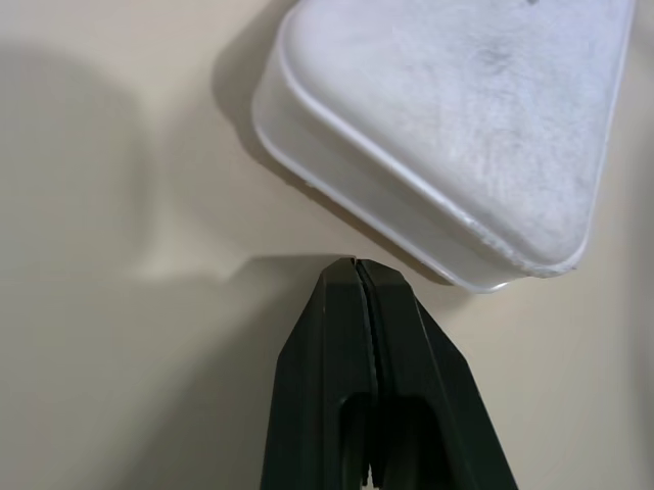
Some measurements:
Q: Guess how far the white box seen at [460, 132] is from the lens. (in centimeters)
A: 7
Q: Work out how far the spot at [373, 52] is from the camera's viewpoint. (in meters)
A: 0.07
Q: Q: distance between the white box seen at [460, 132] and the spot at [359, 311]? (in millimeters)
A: 38
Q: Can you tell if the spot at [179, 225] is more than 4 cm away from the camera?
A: Yes.
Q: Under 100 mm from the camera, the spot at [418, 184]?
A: Yes.
